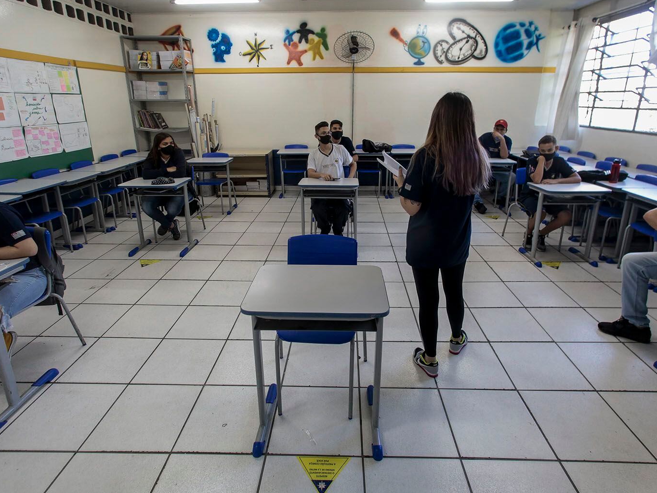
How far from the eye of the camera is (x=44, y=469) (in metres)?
1.78

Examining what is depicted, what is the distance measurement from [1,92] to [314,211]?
3491 millimetres

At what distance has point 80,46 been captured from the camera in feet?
18.0

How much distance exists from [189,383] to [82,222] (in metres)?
3.41

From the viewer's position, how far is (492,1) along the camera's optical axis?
226 inches

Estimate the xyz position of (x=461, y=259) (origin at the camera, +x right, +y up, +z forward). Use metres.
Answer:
(0.73, -0.07, 2.13)

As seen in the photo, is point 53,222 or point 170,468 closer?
point 170,468

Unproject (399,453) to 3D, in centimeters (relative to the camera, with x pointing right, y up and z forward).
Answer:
(33, -96, 180)

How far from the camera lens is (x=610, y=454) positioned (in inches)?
69.5

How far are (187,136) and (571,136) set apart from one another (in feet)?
21.6

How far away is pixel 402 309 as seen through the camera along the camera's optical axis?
309 cm

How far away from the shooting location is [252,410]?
2.08 m

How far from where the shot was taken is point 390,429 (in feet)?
6.36

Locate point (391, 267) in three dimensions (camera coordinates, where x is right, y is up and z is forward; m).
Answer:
(0.64, -0.21, 3.91)

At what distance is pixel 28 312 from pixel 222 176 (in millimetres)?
4621

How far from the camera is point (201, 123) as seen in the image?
7110 mm

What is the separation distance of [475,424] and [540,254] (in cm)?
291

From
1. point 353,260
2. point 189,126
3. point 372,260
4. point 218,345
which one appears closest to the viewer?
point 353,260

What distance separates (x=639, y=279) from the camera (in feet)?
8.58

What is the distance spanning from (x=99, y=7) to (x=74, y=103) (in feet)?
5.70

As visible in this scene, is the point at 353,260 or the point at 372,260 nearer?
the point at 353,260

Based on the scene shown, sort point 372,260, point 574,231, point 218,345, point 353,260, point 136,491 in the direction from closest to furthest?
point 136,491 → point 353,260 → point 218,345 → point 372,260 → point 574,231

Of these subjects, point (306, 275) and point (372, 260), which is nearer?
point (306, 275)
